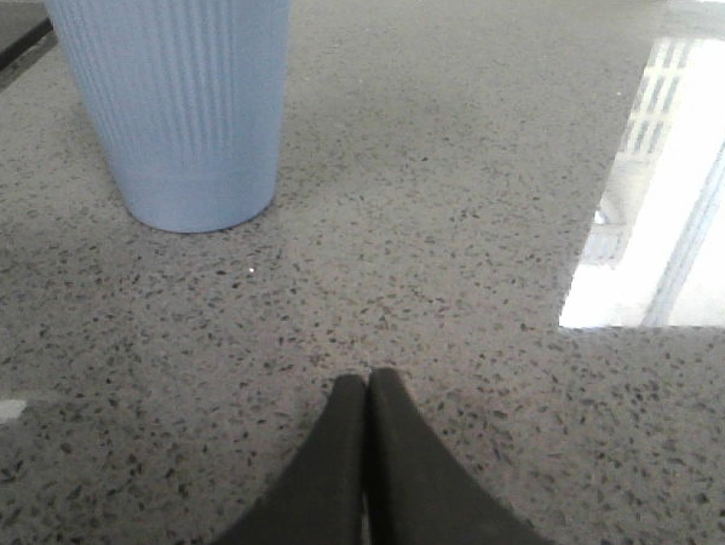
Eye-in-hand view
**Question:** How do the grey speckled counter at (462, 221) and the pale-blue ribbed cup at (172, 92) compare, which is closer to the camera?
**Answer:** The pale-blue ribbed cup

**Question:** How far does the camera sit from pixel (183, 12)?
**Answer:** About 15.8 cm

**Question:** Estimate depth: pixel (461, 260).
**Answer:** About 20.7 cm

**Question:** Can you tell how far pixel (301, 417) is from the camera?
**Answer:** About 15.4 cm

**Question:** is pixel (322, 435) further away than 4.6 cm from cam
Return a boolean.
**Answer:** True

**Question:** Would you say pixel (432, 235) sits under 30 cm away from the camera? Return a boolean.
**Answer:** True

